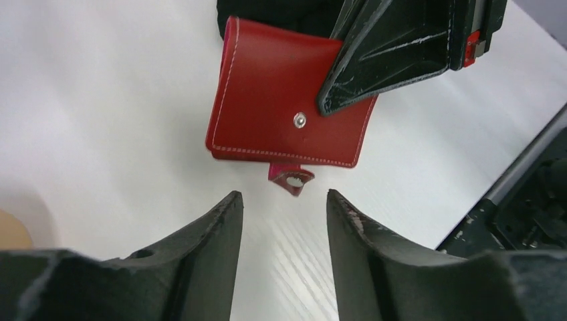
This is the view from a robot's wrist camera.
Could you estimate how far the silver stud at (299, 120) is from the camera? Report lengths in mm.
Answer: about 172 mm
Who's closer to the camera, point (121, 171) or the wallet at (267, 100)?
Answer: the wallet at (267, 100)
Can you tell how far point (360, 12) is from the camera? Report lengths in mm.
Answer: about 154 mm
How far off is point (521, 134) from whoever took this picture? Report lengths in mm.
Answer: about 323 mm
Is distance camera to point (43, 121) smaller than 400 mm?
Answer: yes
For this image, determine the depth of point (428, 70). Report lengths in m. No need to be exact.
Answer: about 0.17 m
